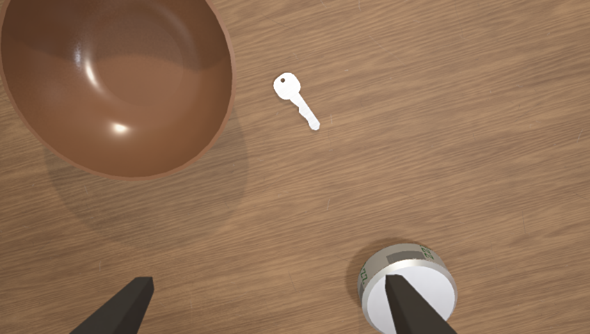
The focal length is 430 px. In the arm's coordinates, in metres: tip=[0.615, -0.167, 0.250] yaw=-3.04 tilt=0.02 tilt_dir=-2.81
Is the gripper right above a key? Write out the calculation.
Key: at (293, 94)
Spot straight below the gripper: (279, 122)
Error right in the image ≈ 0.011 m
Error up in the image ≈ 0.024 m
Image right, in the arm's axes = (cos(yaw), sin(yaw)) = (cos(-3.04), sin(-3.04)) = (-0.995, -0.101)
Image up, in the arm's axes = (-sin(yaw), cos(yaw)) = (0.101, -0.995)
Move = error right · image right + error up · image up = 0.011 · (-0.995, -0.101) + 0.024 · (0.101, -0.995) = (-0.009, -0.025) m
Goal = tip + move = (0.615, -0.167) + (-0.009, -0.025) = (0.606, -0.192) m
Distance to move = √((-0.009)² + (-0.025)²) = 0.027 m
Lined up (within 0.02 m)? 0.027 ≥ 0.02, so no
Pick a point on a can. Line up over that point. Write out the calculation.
Can: at (418, 273)
Spot straight below the gripper: (279, 122)
Error right in the image ≈ 0.116 m
Error up in the image ≈ -0.125 m
Image right, in the arm's axes = (cos(yaw), sin(yaw)) = (cos(-3.04), sin(-3.04)) = (-0.995, -0.101)
Image up, in the arm's axes = (-sin(yaw), cos(yaw)) = (0.101, -0.995)
Move = error right · image right + error up · image up = 0.116 · (-0.995, -0.101) + (-0.125) · (0.101, -0.995) = (-0.128, 0.113) m
Goal = tip + move = (0.615, -0.167) + (-0.128, 0.113) = (0.487, -0.054) m
Distance to move = √((-0.128)² + 0.113²) = 0.171 m
Lined up before the move (within 0.02 m)? 0.171 ≥ 0.02, so no
